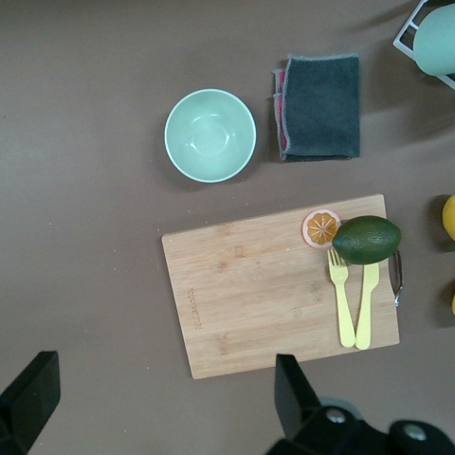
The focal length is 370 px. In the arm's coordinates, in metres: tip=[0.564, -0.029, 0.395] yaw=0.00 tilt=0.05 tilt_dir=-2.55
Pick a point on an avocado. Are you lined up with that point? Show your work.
Avocado: pixel (366, 239)
Spot straight below the gripper: (195, 231)
Offset right in the image ≈ 0.227 m
Offset up in the image ≈ -0.003 m
Image right, in the arm's axes = (cos(yaw), sin(yaw)) = (cos(0.00), sin(0.00)) = (1.000, 0.000)
Image up, in the arm's axes = (-sin(yaw), cos(yaw)) = (0.000, 1.000)
Move = offset right · image right + offset up · image up = 0.227 · (1.000, 0.000) + (-0.003) · (0.000, 1.000) = (0.227, -0.003) m
Target = tip + move = (0.564, -0.029) + (0.227, -0.003) = (0.791, -0.032) m
Distance to move = √(0.227² + (-0.003)²) = 0.227 m
Lined up (within 0.02 m)? 0.227 ≥ 0.02, so no
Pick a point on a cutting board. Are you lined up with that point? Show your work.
Cutting board: pixel (254, 293)
Spot straight below the gripper: (195, 231)
Offset right in the image ≈ 0.088 m
Offset up in the image ≈ -0.096 m
Image right, in the arm's axes = (cos(yaw), sin(yaw)) = (cos(0.00), sin(0.00)) = (1.000, 0.000)
Image up, in the arm's axes = (-sin(yaw), cos(yaw)) = (0.000, 1.000)
Move = offset right · image right + offset up · image up = 0.088 · (1.000, 0.000) + (-0.096) · (0.000, 1.000) = (0.088, -0.096) m
Target = tip + move = (0.564, -0.029) + (0.088, -0.096) = (0.652, -0.125) m
Distance to move = √(0.088² + (-0.096)²) = 0.130 m
Lined up (within 0.02 m)? 0.130 ≥ 0.02, so no
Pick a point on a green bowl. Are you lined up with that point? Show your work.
Green bowl: pixel (209, 128)
Spot straight below the gripper: (195, 231)
Offset right in the image ≈ 0.022 m
Offset up in the image ≈ 0.148 m
Image right, in the arm's axes = (cos(yaw), sin(yaw)) = (cos(0.00), sin(0.00)) = (1.000, 0.000)
Image up, in the arm's axes = (-sin(yaw), cos(yaw)) = (0.000, 1.000)
Move = offset right · image right + offset up · image up = 0.022 · (1.000, 0.000) + 0.148 · (0.000, 1.000) = (0.022, 0.148) m
Target = tip + move = (0.564, -0.029) + (0.022, 0.148) = (0.586, 0.119) m
Distance to move = √(0.022² + 0.148²) = 0.150 m
Lined up (within 0.02 m)? 0.150 ≥ 0.02, so no
